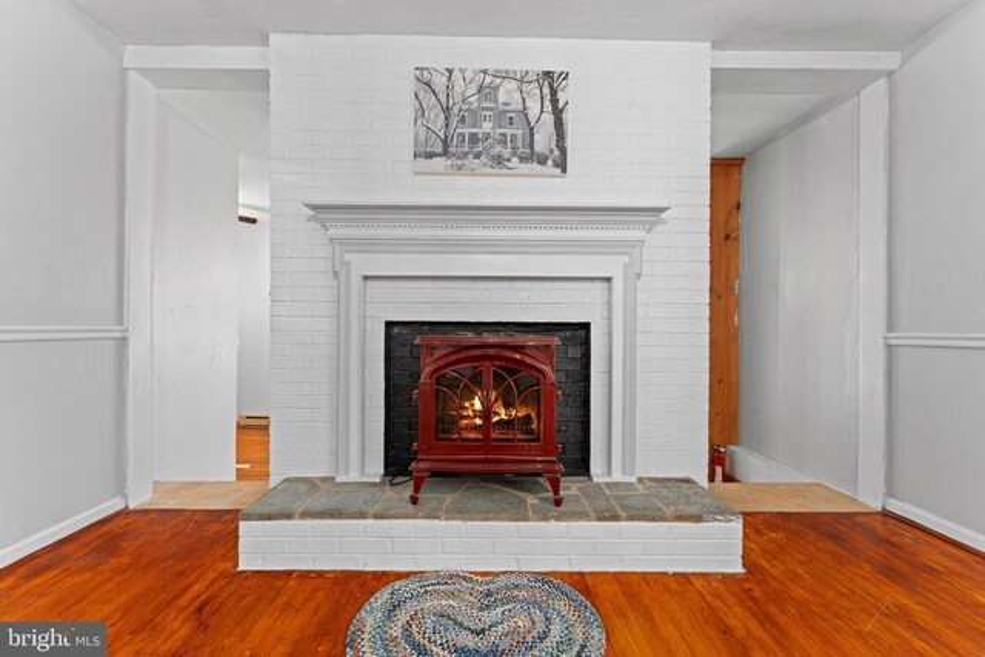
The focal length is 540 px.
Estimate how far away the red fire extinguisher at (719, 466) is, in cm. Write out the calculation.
Edges: (719, 445), (718, 483)
Physical size ≈ 29.4 cm
Size in the image = √((719 - 718)² + (483 - 445)²) = 38 px
Distance = focal length × physical size / size in the image = 540 × 29.4 / 38 = 417.8 cm
